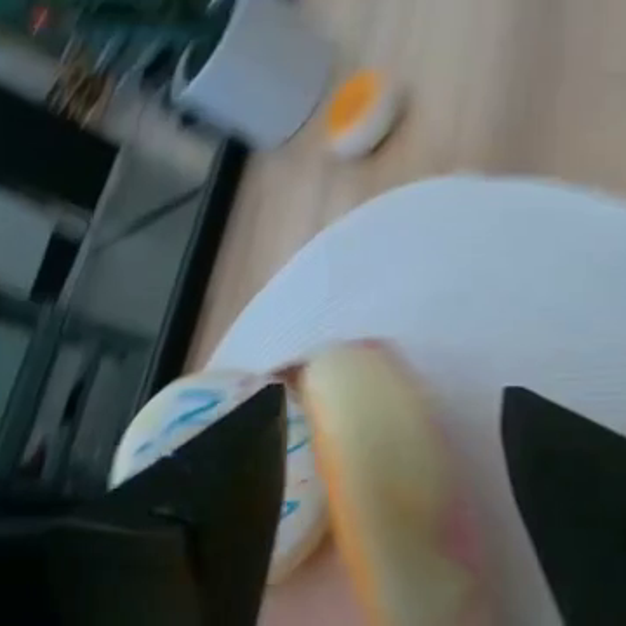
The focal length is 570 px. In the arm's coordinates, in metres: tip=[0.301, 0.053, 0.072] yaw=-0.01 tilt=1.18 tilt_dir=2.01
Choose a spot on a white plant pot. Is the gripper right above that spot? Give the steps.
White plant pot: at (256, 89)
Where the gripper would land: (591, 506)
Gap right in the picture ≈ -0.125 m
Gap up in the picture ≈ 0.288 m
Picture right, in the arm's axes = (cos(yaw), sin(yaw)) = (cos(-0.01), sin(-0.01)) = (1.000, -0.010)
Picture up, in the arm's axes = (-sin(yaw), cos(yaw)) = (0.010, 1.000)
Move = gap right · picture right + gap up · picture up = -0.125 · (1.000, -0.010) + 0.288 · (0.010, 1.000) = (-0.122, 0.289) m
Goal = tip + move = (0.301, 0.053) + (-0.122, 0.289) = (0.179, 0.342) m
Length of the move = √((-0.122)² + 0.289²) = 0.314 m
Lined up (within 0.02 m)? 0.314 ≥ 0.02, so no
